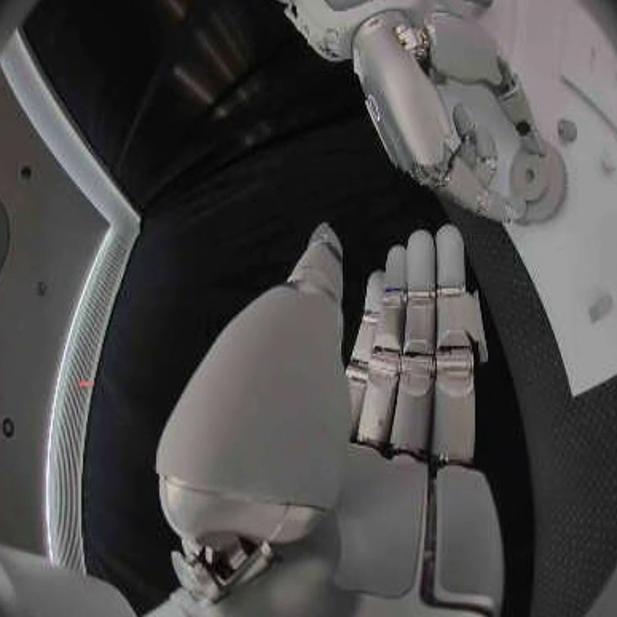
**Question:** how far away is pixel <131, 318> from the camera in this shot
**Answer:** 1057mm or so.

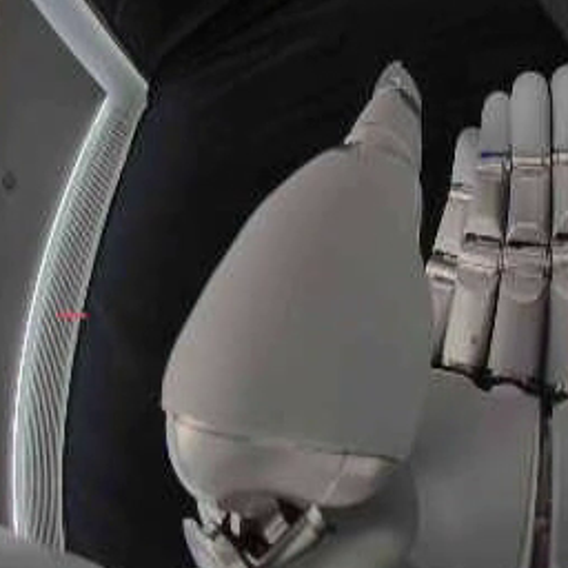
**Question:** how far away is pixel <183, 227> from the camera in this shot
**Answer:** 1136mm or so.

